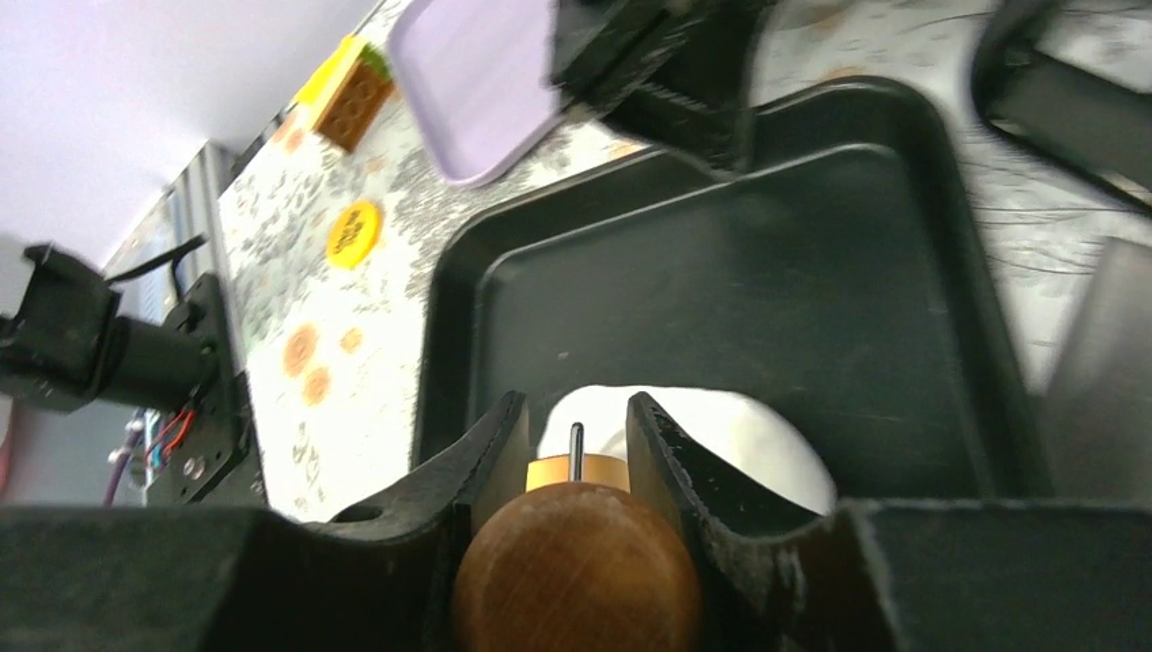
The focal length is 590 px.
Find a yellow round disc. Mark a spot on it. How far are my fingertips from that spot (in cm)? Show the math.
Where the fingertips would meet: at (578, 405), depth ~ 14.9 cm
Yellow round disc: at (355, 231), depth ~ 40.5 cm
Ahead = object depth - fingertip depth = 40.5 - 14.9 = 25.6 cm
Right of the fingertips ~ -15.6 cm
Down from the fingertips ~ -8.8 cm
Total distance = sqrt(ahead**2 + right**2 + down**2) = sqrt(25.6**2 + (-15.6)**2 + (-8.8)**2) = 31.2 cm
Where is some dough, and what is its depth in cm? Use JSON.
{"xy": [734, 435], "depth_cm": 21.2}
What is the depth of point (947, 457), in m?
0.186
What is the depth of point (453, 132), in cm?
38.3
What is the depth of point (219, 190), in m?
0.573
